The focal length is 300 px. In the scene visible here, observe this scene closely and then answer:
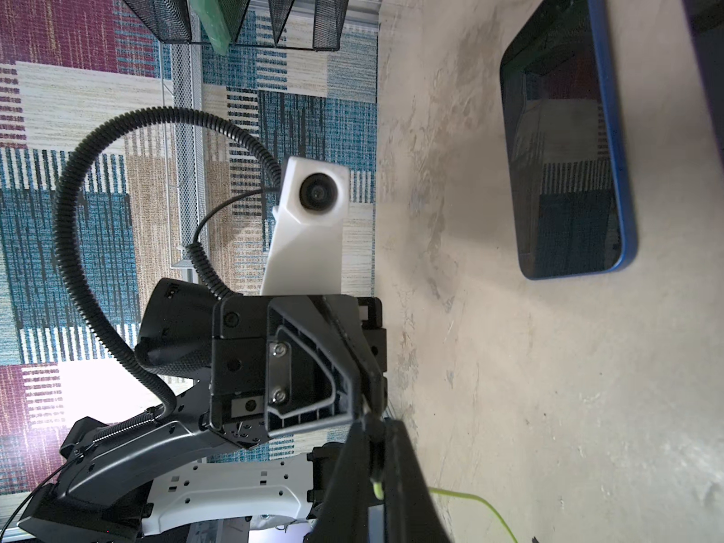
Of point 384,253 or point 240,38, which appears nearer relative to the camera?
point 384,253

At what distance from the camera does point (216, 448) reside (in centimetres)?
27.7

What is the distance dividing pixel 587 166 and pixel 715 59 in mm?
57

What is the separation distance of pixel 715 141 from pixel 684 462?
117mm

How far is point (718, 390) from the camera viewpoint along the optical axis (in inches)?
4.19

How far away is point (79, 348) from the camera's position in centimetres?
67.3

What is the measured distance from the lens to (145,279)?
67.6cm

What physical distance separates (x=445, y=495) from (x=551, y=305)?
0.27 metres

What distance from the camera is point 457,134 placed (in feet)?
0.97

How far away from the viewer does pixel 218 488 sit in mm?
378

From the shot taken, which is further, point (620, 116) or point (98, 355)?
point (98, 355)

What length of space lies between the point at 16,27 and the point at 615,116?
91.9 centimetres

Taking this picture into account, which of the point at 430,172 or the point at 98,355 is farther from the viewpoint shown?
the point at 98,355

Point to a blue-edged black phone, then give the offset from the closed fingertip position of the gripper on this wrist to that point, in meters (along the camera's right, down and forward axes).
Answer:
(562,154), offset (0.109, -0.112, 0.072)

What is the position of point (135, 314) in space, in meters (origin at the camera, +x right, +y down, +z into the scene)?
(-0.487, 0.087, 0.683)

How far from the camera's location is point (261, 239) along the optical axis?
70.6 centimetres

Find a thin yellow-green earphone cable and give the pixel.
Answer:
(375,489)

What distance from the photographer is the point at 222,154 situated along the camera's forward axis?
0.66m

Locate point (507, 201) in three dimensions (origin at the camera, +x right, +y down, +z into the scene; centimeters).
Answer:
(11.0, -5.0, 22.6)
